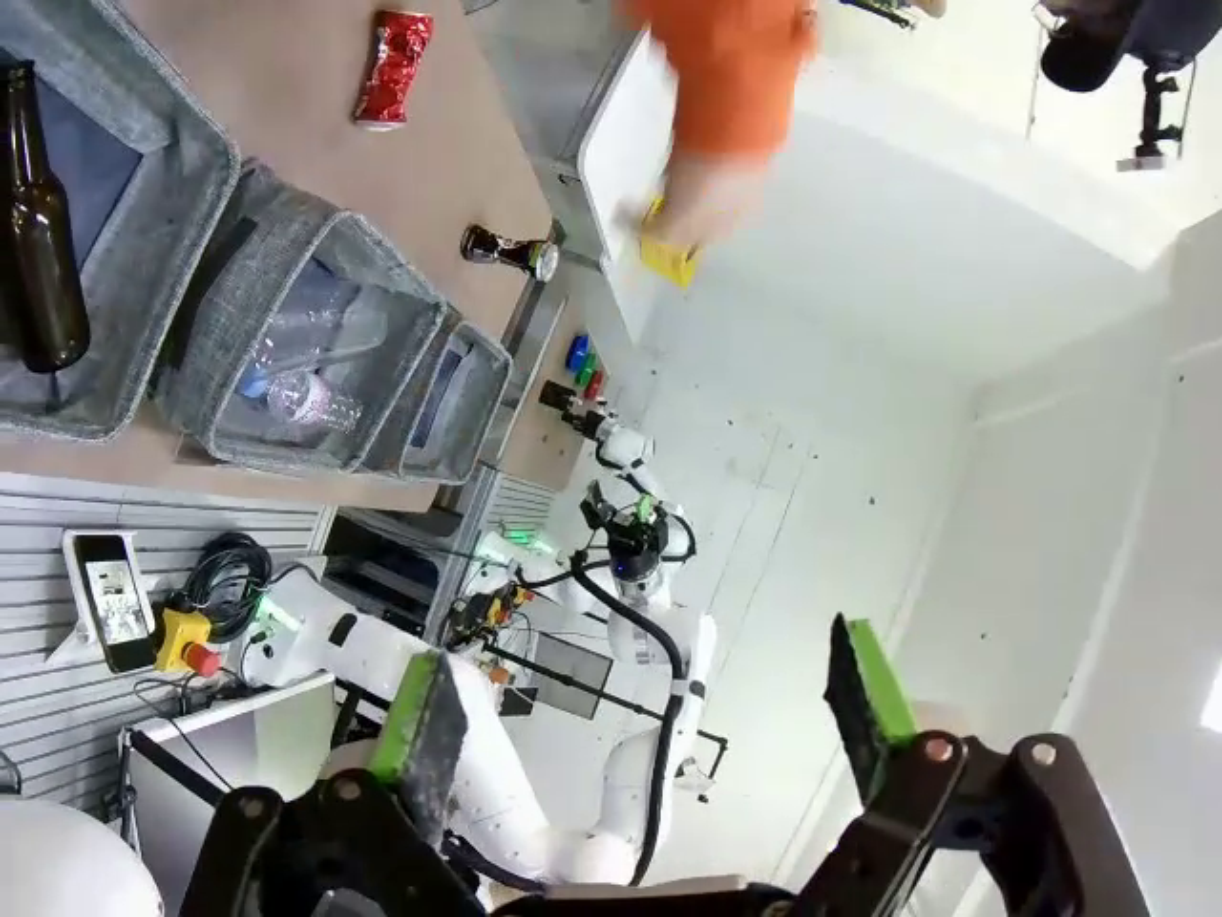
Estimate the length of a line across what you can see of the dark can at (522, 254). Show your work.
Physical span: about 14.3 cm
Edge pixels: (462, 237), (558, 264)
Span in the image = sqrt((558 - 462)^2 + (264 - 237)^2) = 100 px
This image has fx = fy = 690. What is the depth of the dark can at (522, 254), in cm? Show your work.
Distance = focal length * physical span / span in the image = 690 * 14.3 / 100 = 98.7 cm
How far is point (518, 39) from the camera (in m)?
1.99
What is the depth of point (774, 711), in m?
3.51
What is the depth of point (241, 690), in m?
0.96
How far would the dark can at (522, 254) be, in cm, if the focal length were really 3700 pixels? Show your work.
Distance = focal length * physical span / span in the image = 3700 * 14.3 / 100 = 529.1 cm
